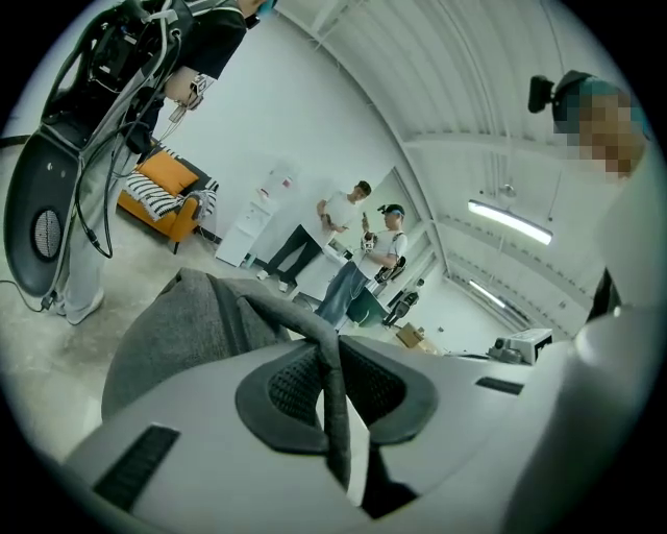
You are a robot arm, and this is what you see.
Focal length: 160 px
pixel (443, 277) further from lens than pixel (218, 135)
yep
Pixel (379, 222): less than 3 m from camera?
yep
Is pixel (441, 236) in front of pixel (459, 300), as seen from the camera?
yep
Less than 2 m between the lens and pixel (439, 238)?
nope
how far away is pixel (439, 238) from pixel (443, 277)
In m, please.
1.54 m
Kindly provide the distance between pixel (459, 300) and pixel (441, 236). In m, please.
2.01 m
